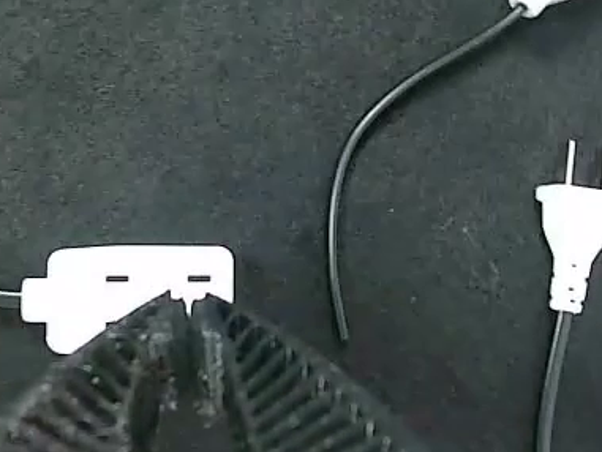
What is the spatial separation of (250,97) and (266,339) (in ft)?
0.39

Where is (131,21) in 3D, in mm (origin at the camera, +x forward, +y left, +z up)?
(216, 52, 63)

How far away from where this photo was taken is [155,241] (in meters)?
0.21

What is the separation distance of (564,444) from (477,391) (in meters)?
0.03

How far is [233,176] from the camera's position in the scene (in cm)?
21.9

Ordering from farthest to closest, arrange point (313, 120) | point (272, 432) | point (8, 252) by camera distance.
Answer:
point (313, 120)
point (8, 252)
point (272, 432)

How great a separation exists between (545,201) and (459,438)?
0.08 m

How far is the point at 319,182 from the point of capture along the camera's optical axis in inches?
8.84

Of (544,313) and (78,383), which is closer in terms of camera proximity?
(78,383)

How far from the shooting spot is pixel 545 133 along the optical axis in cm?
24.2

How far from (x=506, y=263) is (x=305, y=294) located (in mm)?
66

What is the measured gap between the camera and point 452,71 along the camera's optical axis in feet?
0.78

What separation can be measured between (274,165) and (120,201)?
0.158 ft

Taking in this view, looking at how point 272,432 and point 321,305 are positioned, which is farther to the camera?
point 321,305

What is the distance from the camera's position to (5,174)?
20.4 cm

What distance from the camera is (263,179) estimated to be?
0.22m

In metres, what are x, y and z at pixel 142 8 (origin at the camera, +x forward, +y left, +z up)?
(0.217, 0.048, 0.067)

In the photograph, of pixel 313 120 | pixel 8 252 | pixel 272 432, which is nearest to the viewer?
pixel 272 432

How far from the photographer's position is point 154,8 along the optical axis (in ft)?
0.71

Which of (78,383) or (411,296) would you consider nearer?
(78,383)

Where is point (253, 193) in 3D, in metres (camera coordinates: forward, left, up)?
(0.220, 0.015, 0.010)

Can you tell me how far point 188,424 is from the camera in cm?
21.0
